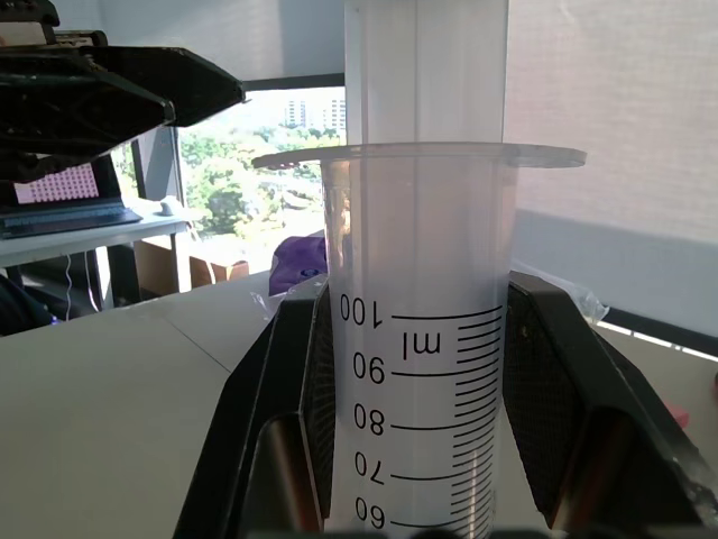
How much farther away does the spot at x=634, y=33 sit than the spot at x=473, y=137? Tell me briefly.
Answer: 55.7 centimetres more distance.
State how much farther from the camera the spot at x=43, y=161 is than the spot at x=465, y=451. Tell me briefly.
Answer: Around 8.4 centimetres deeper.
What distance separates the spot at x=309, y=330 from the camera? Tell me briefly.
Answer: 7.5 centimetres, roughly.
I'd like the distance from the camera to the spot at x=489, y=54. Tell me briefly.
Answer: Maybe 7.3 centimetres.
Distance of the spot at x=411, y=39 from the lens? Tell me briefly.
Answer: 7.0 centimetres, roughly.
